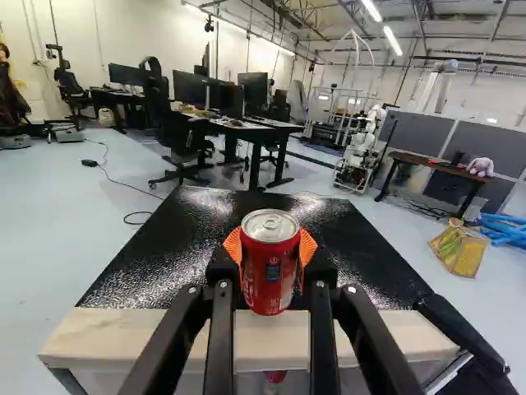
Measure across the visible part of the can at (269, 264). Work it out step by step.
Physical span ≈ 11.0 cm
Edges: (269, 209), (269, 314)
Span in pixels = 314 - 209 = 105 px
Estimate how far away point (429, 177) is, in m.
2.778
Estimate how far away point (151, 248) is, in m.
0.316
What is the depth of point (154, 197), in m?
1.962
